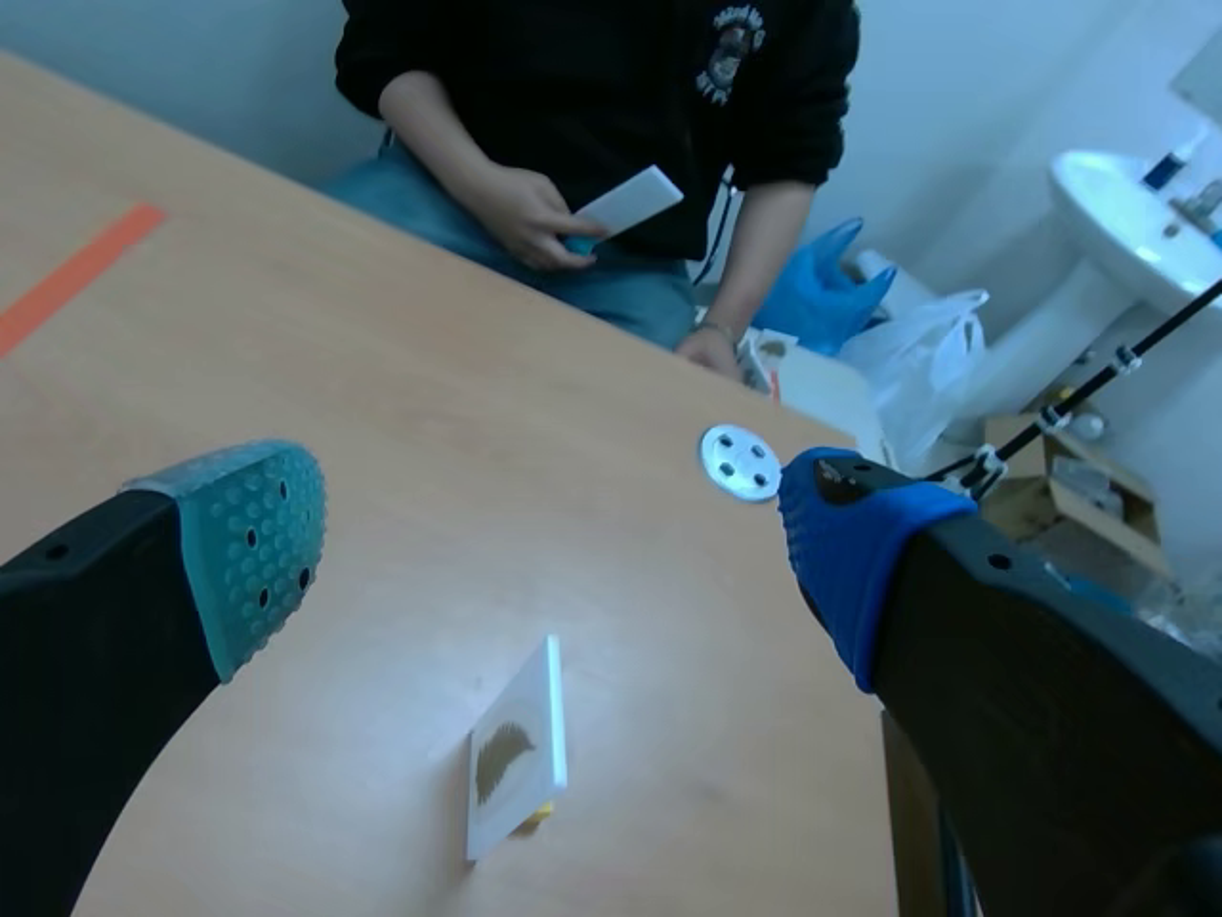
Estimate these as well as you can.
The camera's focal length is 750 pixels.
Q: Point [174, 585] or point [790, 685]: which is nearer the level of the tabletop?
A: Point [790, 685]
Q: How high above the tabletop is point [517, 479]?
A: 0 millimetres
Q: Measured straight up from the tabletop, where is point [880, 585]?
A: 323 millimetres
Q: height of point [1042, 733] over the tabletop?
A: 340 millimetres
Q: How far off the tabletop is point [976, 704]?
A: 332 millimetres
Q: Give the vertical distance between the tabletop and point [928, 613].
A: 330 millimetres
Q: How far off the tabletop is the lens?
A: 392 millimetres
